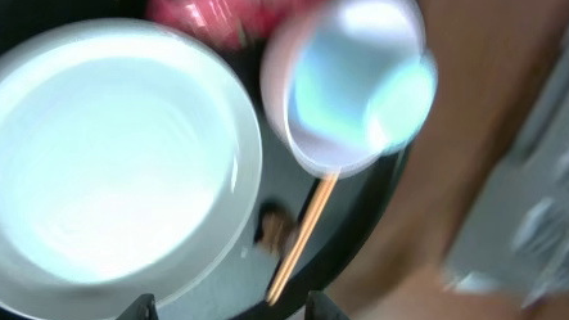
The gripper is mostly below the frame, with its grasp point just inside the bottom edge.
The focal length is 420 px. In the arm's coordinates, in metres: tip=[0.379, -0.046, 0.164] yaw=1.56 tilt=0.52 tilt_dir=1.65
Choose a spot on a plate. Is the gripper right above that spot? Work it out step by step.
Plate: at (95, 167)
Going straight down, the gripper lands at: (83, 121)
Gap right in the image ≈ 0.003 m
Gap up in the image ≈ -0.029 m
Image right, in the arm's axes = (cos(yaw), sin(yaw)) = (cos(1.56), sin(1.56)) = (0.011, 1.000)
Image up, in the arm's axes = (-sin(yaw), cos(yaw)) = (-1.000, 0.011)
Move = gap right × image right + gap up × image up = 0.003 × (0.011, 1.000) + (-0.029) × (-1.000, 0.011) = (0.029, 0.003) m
New position = tip + move = (0.379, -0.046) + (0.029, 0.003) = (0.408, -0.043) m
Distance to move = √(0.029² + 0.003²) = 0.029 m
Lined up (within 0.02 m)? 0.029 ≥ 0.02, so no
